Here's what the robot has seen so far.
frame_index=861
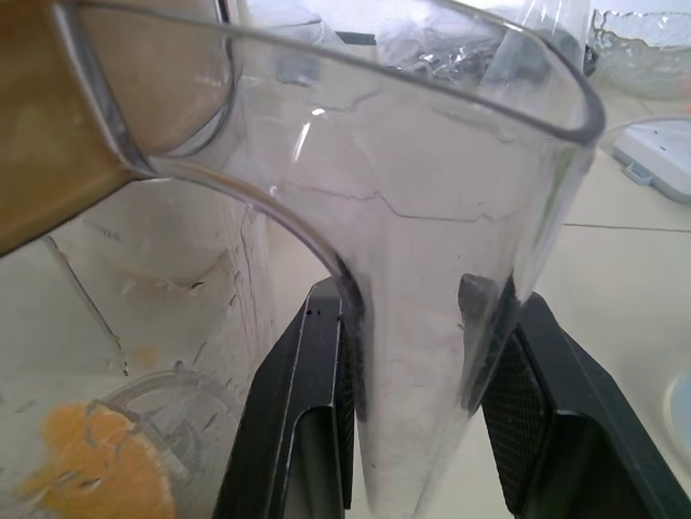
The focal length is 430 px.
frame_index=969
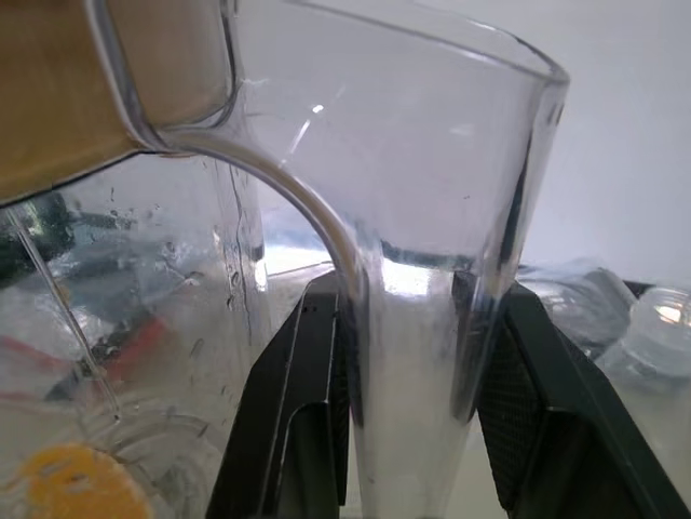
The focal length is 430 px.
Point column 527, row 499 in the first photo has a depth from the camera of 0.07 m.
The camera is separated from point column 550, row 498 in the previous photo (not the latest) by 0.06 m.
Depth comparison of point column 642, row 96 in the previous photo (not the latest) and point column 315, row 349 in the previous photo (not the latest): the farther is point column 642, row 96 in the previous photo (not the latest).
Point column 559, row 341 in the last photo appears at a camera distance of 0.07 m.
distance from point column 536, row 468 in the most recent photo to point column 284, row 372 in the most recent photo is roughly 0.04 m
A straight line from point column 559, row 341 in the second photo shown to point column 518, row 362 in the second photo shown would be 0.01 m long.
